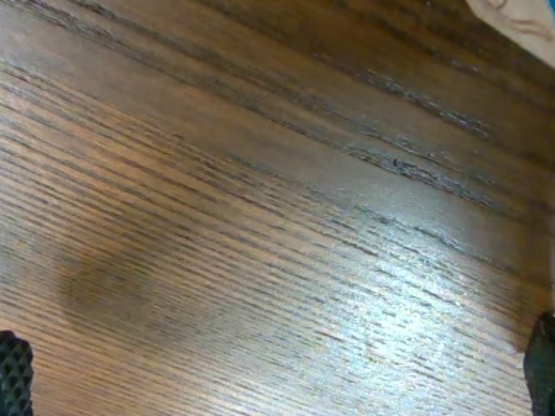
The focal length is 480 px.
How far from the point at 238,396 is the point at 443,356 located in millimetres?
48

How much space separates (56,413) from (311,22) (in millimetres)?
116

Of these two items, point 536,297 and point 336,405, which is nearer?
point 536,297

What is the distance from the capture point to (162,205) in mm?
86

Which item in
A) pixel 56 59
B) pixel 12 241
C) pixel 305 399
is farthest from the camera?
pixel 305 399

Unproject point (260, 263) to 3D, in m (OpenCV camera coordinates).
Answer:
(-0.003, 0.011, 0.092)

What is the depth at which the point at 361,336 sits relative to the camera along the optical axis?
10.2 cm

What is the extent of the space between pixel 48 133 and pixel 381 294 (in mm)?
68

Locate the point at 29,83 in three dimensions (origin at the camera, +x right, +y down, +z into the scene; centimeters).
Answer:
(-4.0, -2.0, 7.4)

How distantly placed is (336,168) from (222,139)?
0.065 ft

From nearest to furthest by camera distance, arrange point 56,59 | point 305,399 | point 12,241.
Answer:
point 56,59 → point 12,241 → point 305,399

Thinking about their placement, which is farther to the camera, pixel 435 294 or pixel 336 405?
pixel 336 405

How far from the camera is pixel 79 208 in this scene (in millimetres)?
87

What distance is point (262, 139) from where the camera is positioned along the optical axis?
78mm

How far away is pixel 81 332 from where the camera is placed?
4.16 inches

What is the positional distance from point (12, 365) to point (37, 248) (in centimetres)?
2.2

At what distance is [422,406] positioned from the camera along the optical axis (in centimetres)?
11.5

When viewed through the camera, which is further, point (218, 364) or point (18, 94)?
point (218, 364)

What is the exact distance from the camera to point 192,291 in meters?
0.097

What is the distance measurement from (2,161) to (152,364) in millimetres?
56

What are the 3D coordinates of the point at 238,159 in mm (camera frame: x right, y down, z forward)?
(-7, -8, 80)

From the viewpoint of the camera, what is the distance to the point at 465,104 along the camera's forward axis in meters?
0.073

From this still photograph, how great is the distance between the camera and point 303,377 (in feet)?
0.364
